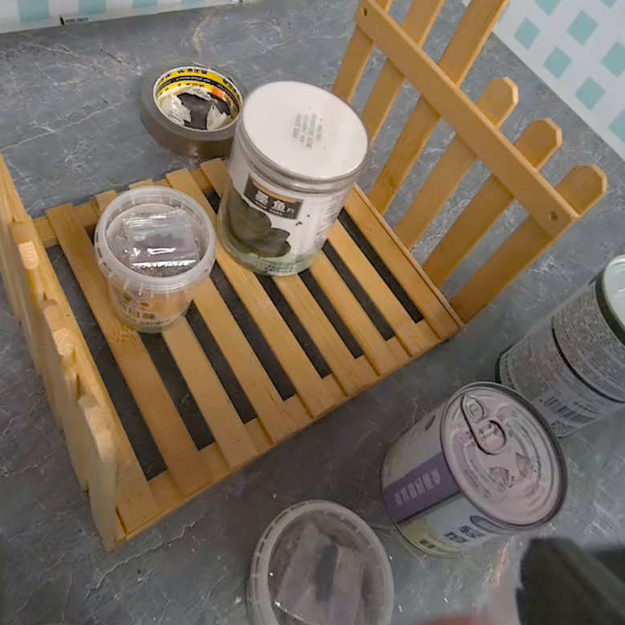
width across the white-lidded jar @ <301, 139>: 7.6 cm.
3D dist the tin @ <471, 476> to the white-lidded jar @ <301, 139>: 20.2 cm.
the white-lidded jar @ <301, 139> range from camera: 33.0 cm.
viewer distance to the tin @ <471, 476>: 28.2 cm.
